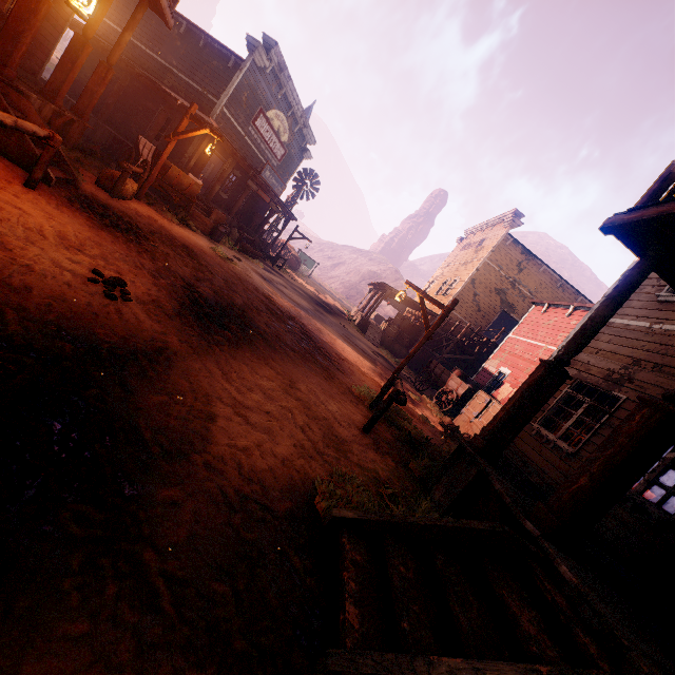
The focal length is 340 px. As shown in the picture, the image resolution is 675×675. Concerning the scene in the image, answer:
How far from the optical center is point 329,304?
89.6ft

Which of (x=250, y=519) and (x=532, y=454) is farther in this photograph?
(x=532, y=454)

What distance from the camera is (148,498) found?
2.04m

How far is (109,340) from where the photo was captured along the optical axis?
10.3 feet

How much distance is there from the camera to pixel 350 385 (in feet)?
26.2

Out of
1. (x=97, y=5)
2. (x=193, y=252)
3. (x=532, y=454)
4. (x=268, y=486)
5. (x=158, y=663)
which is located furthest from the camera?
(x=193, y=252)

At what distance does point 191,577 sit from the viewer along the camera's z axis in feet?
5.90

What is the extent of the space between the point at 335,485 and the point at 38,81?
1657cm

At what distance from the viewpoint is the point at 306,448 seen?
3.86 m

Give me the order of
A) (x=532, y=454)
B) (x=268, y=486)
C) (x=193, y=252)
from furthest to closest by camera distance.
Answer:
(x=193, y=252) → (x=532, y=454) → (x=268, y=486)

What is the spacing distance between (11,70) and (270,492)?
365 inches

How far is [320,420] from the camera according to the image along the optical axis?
487 centimetres

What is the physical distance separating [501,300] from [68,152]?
76.5 ft

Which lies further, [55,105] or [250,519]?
[55,105]

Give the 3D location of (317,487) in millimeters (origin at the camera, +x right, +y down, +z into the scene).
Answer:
(-188, 1450, 3256)

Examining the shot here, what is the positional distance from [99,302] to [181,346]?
0.94 m

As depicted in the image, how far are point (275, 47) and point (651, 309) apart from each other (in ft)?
60.9

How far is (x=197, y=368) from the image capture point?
379cm

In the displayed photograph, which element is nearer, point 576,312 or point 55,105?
point 55,105

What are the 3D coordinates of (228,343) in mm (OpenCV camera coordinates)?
(-1660, 88, 5133)

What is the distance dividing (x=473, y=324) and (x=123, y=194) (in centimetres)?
2103

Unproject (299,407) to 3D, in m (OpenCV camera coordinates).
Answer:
(-0.54, 0.99, 4.77)

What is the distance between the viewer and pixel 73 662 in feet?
4.12
